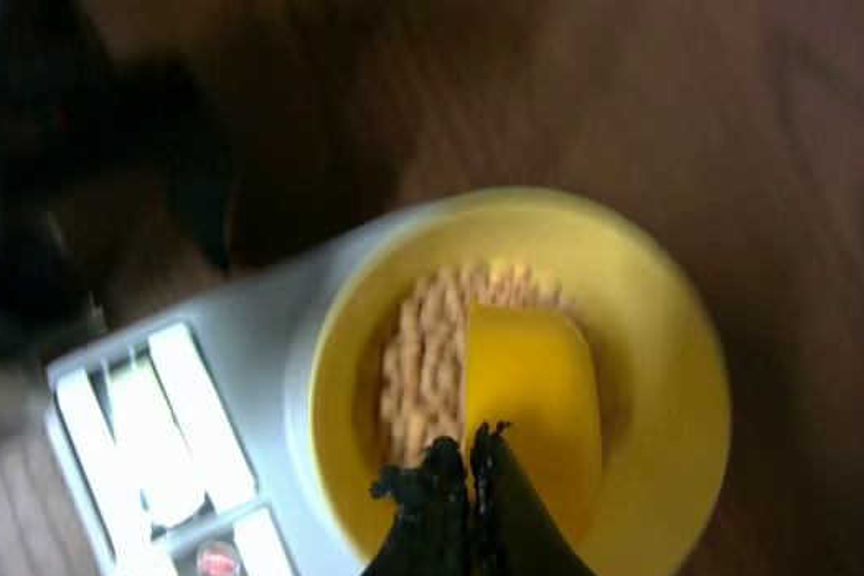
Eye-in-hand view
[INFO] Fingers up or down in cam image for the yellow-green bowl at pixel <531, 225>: Up.
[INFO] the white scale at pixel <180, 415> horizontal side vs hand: Left.
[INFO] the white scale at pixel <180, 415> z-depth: 19.2 cm.
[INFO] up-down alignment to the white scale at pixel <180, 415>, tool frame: Down 4.8 cm.
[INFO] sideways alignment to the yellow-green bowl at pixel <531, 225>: Right 2.4 cm.
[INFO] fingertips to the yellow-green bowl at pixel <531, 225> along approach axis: 8.5 cm.
